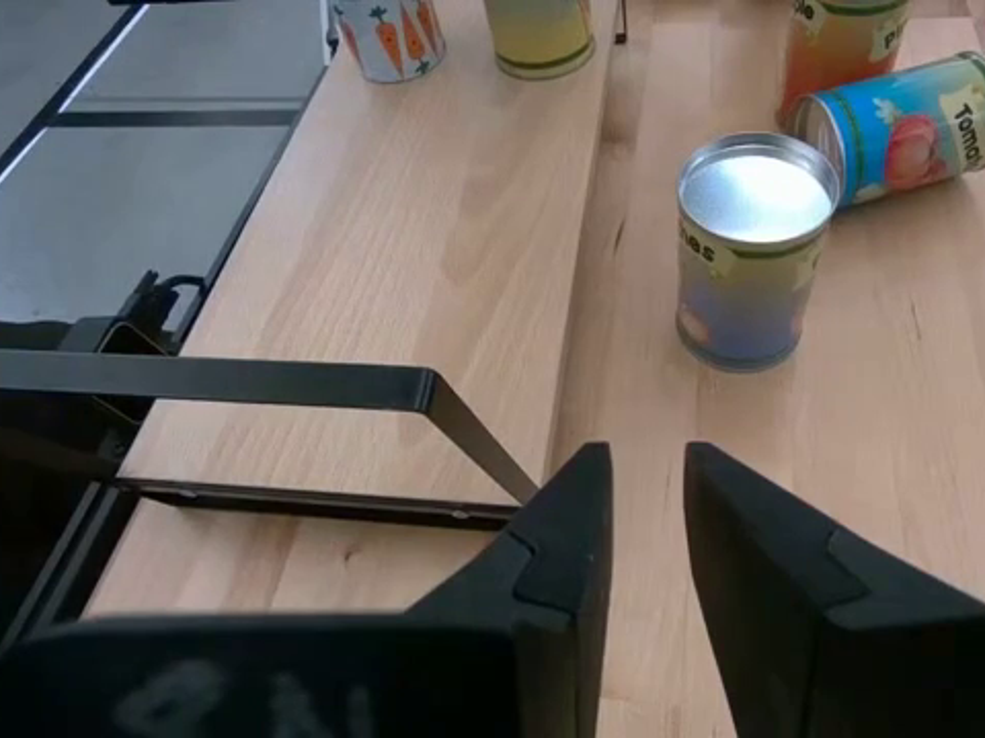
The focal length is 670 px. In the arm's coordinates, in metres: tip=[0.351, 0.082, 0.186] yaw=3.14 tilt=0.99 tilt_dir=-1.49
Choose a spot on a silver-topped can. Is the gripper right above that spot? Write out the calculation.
Silver-topped can: pixel (754, 244)
Where the gripper would land: (674, 697)
Gap right in the image ≈ 0.044 m
Gap up in the image ≈ 0.149 m
Image right, in the arm's axes = (cos(yaw), sin(yaw)) = (cos(3.14), sin(3.14)) = (-1.000, 0.002)
Image up, in the arm's axes = (-sin(yaw), cos(yaw)) = (-0.002, -1.000)
Move = gap right · image right + gap up · image up = 0.044 · (-1.000, 0.002) + 0.149 · (-0.002, -1.000) = (-0.044, -0.149) m
Target = tip + move = (0.351, 0.082) + (-0.044, -0.149) = (0.307, -0.067) m
Length of the move = √((-0.044)² + (-0.149)²) = 0.155 m
Lined up (within 0.02 m)? 0.155 ≥ 0.02, so no
